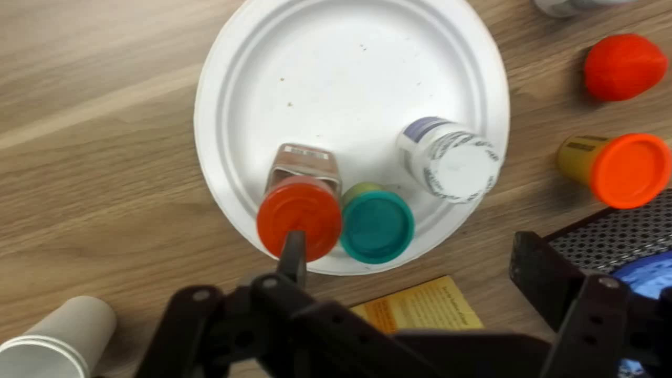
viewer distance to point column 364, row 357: 7.9 centimeters
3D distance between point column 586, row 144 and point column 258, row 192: 24.3 centimeters
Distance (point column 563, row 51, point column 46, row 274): 43.2 centimeters
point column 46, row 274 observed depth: 30.7 centimeters
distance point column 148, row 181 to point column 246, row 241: 8.6 centimeters
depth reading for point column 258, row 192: 29.2 centimeters
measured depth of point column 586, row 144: 27.9 centimeters
